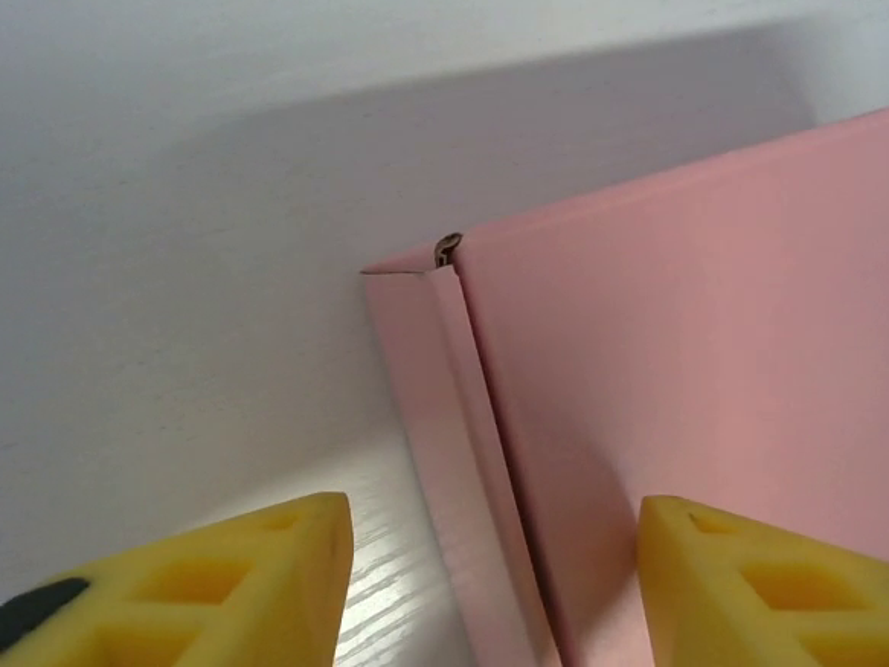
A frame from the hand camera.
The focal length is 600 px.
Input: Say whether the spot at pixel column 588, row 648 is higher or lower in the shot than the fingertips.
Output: lower
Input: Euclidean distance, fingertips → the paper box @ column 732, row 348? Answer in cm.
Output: 4.6 centimeters
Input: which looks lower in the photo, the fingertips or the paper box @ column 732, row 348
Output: the fingertips
